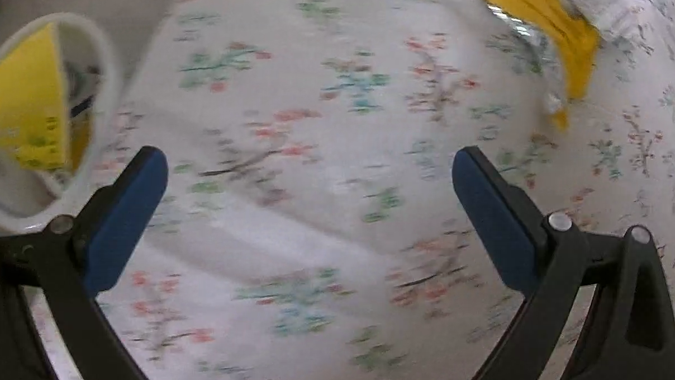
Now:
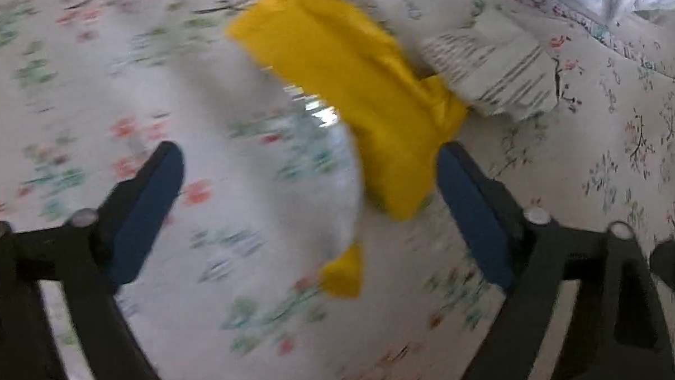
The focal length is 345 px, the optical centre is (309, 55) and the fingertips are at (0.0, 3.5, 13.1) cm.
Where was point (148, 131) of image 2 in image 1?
[433, 44]
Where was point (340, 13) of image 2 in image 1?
out of view
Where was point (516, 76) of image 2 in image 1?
[618, 25]
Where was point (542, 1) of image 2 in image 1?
out of view
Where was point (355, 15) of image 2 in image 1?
out of view
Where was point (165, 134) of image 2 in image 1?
[446, 46]
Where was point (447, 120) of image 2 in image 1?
[588, 45]
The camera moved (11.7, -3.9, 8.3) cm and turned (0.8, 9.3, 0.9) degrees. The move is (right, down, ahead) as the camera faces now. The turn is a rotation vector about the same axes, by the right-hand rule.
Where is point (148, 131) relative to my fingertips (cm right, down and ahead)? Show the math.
In image 1: (433, 44)
Lens distortion: too large to triangulate
Depth by eye ≈ 14.0 cm
Right of the camera ≈ -7.2 cm
Down from the camera ≈ 3.4 cm
From the fingertips = (right, down, depth) - fingertips = (-7.2, 3.4, 14.0) - (0.0, 3.5, 13.1) = (-7.2, -0.1, 0.9) cm
Would the fingertips close on that exact spot? no
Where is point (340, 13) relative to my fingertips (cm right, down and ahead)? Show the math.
In image 1: out of view, so can't triangulate
Depth by eye ≈ 16.9 cm
Right of the camera = (x - centre x) * depth / focal length = (340 - 309) * 16.9 / 345 = 1.5 cm
Down from the camera = (y - centre y) * depth / focal length = (13 - 55) * 16.9 / 345 = -2.1 cm
From the fingertips = (right, down, depth) - fingertips = (1.5, -2.1, 16.9) - (0.0, 3.5, 13.1) = (1.5, -5.6, 3.8) cm
Would the fingertips close on that exact spot? no
